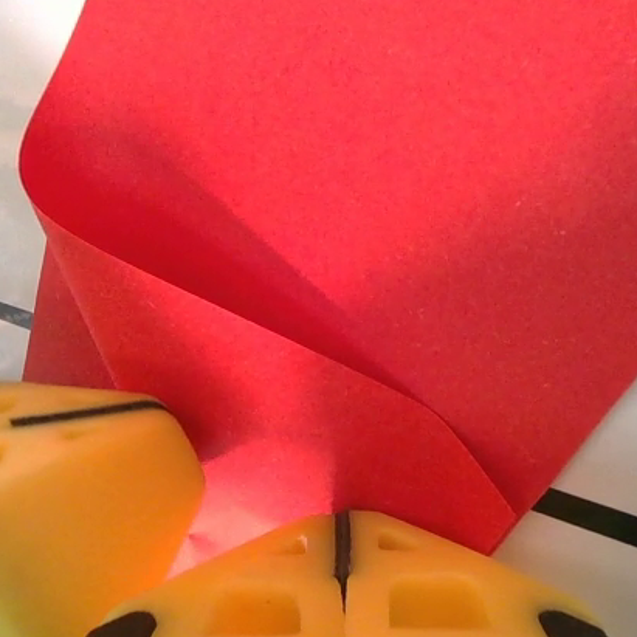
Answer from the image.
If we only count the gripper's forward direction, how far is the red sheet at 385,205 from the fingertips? About 0.7 centimeters.
